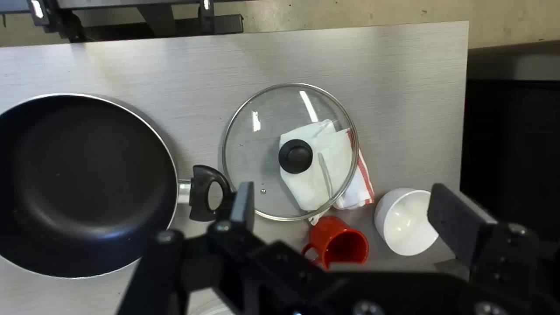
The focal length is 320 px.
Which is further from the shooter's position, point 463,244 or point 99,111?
point 99,111

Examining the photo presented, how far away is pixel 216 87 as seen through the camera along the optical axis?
0.53 meters

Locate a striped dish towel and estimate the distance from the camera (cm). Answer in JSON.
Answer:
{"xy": [356, 190], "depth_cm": 60.2}

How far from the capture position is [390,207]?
589mm

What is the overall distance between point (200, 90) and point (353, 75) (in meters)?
0.27

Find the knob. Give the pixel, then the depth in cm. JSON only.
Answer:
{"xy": [296, 156], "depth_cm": 53.4}

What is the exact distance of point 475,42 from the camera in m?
1.61

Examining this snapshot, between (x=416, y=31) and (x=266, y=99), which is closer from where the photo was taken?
(x=266, y=99)

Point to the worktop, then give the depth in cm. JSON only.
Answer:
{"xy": [406, 88], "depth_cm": 61.7}

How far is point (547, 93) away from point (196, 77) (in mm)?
627

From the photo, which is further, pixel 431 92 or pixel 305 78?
pixel 431 92

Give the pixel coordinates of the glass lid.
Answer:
(268, 151)

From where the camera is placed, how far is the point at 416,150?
0.65 m

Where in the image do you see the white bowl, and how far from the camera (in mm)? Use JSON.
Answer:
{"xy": [404, 223], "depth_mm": 644}

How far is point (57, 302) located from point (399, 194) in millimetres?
627

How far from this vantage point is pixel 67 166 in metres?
0.50

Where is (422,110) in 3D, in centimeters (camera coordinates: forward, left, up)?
(63.7, -28.4, 9.3)

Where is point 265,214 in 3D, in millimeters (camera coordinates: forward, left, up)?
(593, 27, -104)

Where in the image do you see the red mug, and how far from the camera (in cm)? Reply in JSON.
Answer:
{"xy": [330, 236], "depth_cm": 56.1}

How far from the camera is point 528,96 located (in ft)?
2.03

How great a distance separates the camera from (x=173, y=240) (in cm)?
10.6

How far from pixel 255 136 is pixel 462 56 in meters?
0.44

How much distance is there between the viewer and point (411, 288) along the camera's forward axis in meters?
0.09
